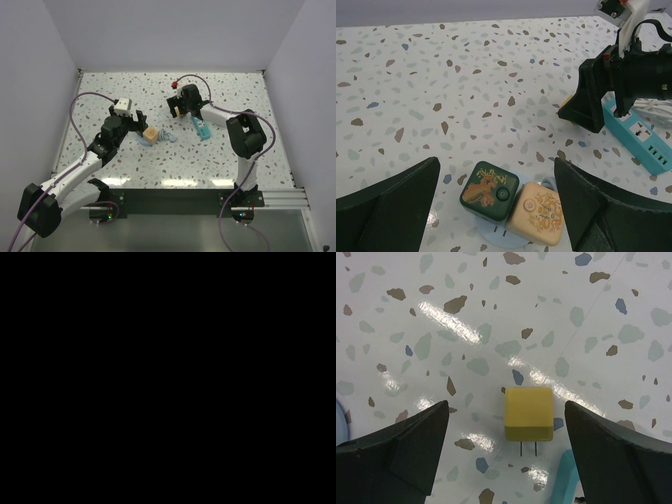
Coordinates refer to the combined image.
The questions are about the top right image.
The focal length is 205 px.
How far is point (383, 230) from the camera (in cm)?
8.0
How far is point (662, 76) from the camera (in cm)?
22.4
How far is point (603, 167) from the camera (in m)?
0.364
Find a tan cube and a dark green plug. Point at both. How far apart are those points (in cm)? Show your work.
Tan cube: pixel (542, 213), depth ≈ 22.6 cm
Dark green plug: pixel (489, 190), depth ≈ 23.1 cm
Gap in the image plane ≈ 6.4 cm
Depth gap = 23.1 - 22.6 = 0.5 cm
Straight-line distance = √(gap in the image plane² + depth gap²) = √(6.4² + 0.5²) = 6.4 cm
